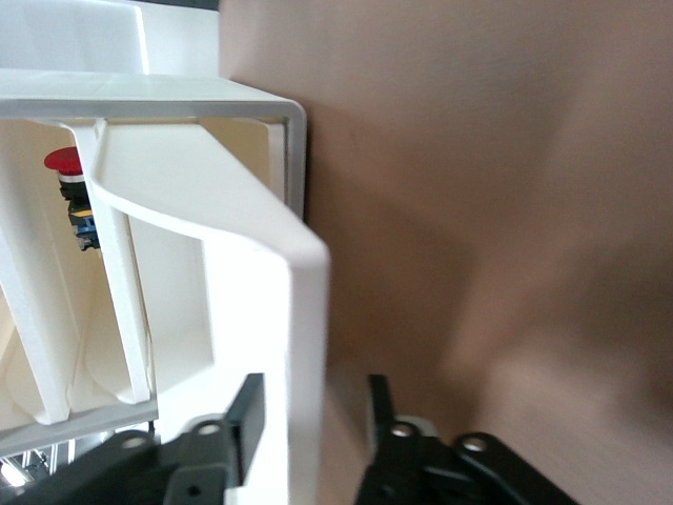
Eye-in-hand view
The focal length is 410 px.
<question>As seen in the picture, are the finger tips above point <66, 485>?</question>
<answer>Yes.</answer>
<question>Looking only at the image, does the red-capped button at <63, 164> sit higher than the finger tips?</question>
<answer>Yes.</answer>
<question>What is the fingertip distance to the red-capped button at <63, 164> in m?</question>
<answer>0.263 m.</answer>
